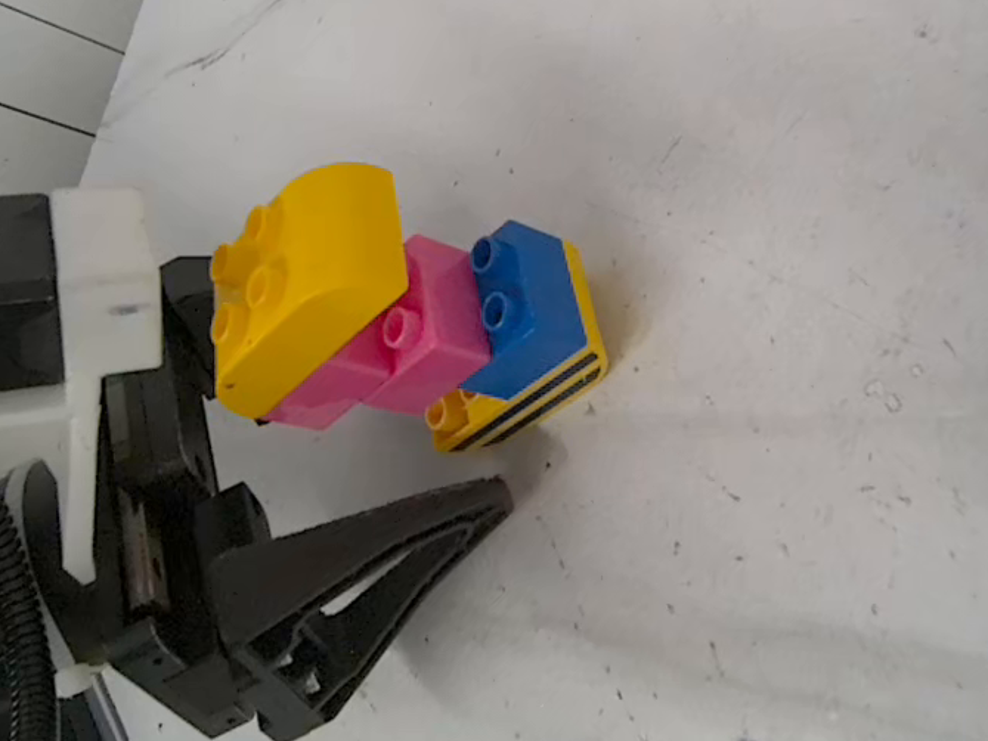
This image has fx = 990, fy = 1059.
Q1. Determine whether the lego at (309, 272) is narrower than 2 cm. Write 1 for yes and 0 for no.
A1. 0

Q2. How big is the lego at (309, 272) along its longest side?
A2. 5.5 cm

